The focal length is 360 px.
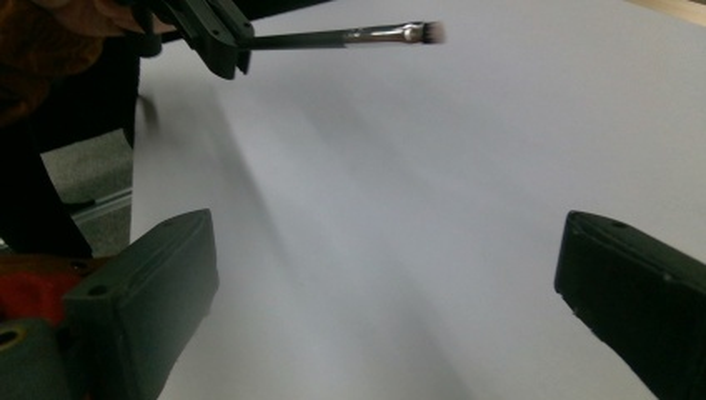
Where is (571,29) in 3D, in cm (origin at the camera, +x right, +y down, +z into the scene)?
(21.2, -16.4, 34.6)

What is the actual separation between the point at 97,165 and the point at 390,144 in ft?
5.317

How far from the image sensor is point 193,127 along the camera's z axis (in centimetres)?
31.1

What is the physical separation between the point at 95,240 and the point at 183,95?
1.111 meters

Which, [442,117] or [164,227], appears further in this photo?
[442,117]

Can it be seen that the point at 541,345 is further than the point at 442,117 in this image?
No

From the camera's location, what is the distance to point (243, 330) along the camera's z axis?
17.9 cm

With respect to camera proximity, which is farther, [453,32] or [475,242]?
[453,32]

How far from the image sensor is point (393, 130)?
0.272 m

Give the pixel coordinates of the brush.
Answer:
(342, 35)

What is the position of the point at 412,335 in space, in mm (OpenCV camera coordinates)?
(28, 64, 167)

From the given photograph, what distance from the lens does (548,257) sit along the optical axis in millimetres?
186

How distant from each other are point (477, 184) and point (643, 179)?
0.095 metres

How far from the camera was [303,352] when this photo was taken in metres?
0.169

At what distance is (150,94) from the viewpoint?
0.365 metres

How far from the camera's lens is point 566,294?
8.7 centimetres

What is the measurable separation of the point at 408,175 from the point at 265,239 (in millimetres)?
100

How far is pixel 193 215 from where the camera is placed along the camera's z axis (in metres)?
0.083
